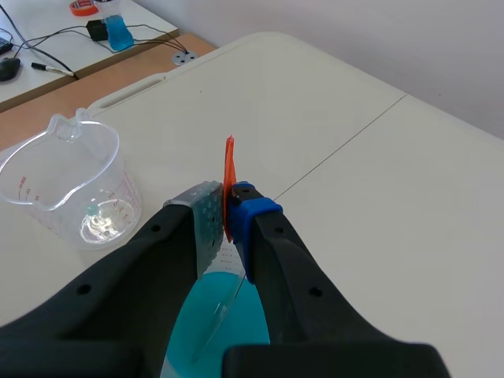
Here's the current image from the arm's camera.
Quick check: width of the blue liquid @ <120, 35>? 0.058 metres.
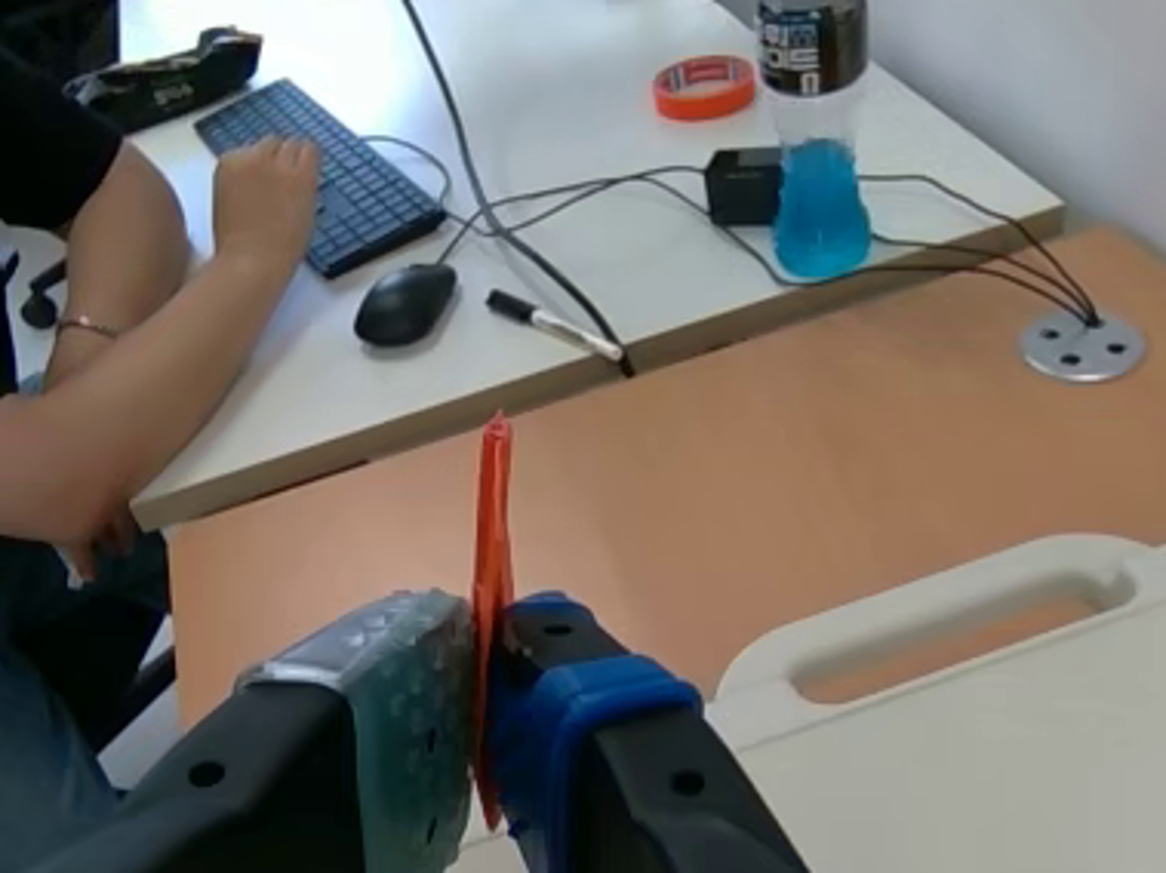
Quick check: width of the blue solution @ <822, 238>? 0.060 metres.
